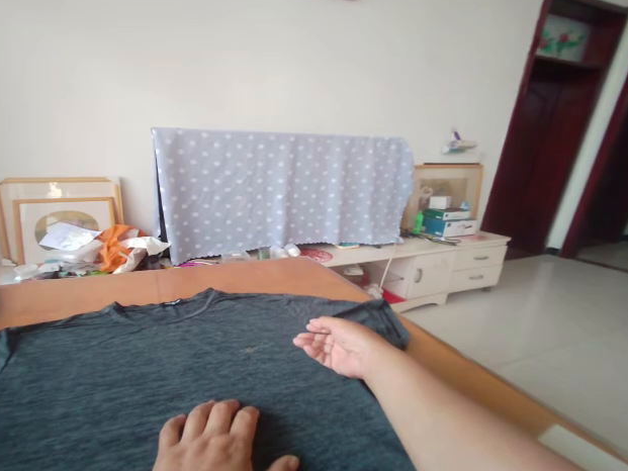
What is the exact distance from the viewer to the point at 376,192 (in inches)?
71.80

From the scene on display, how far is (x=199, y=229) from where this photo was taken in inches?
54.58

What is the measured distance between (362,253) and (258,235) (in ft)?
1.929

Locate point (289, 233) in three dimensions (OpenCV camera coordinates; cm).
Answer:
(-13.1, -1.5, 163.3)

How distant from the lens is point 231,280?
79.2 cm

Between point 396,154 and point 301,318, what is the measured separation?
1.449m

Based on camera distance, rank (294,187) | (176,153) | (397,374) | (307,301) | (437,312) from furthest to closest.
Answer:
(437,312) → (294,187) → (176,153) → (307,301) → (397,374)

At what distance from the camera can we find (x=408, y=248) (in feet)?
6.525

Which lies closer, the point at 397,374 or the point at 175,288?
the point at 397,374

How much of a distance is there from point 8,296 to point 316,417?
2.311ft

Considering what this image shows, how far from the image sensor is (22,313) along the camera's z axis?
54.6 cm

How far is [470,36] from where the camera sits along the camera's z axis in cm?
196.5

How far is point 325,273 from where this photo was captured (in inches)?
34.26

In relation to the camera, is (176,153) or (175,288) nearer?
(175,288)

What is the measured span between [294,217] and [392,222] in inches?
26.20

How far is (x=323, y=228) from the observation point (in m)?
1.709

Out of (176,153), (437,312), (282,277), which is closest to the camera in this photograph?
(282,277)

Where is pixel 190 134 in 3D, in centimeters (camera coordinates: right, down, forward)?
(-48.8, -53.6, 117.4)

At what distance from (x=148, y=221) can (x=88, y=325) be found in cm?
99.6

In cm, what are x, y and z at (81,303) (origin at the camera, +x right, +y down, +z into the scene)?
(-48.0, 18.9, 60.7)

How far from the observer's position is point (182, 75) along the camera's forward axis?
147.1 cm

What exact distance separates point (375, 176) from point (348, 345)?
4.780 feet
